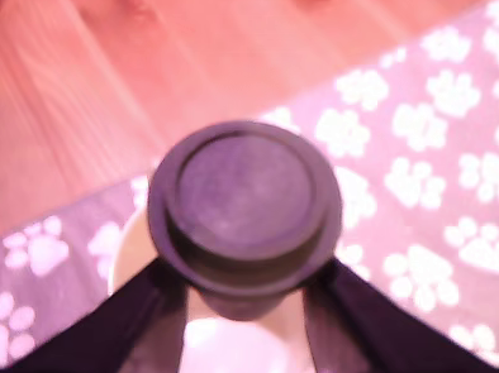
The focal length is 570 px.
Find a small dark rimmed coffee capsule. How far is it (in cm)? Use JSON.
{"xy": [245, 201], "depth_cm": 9.9}
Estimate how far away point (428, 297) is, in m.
0.28
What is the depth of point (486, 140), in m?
0.34
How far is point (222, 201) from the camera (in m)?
0.10
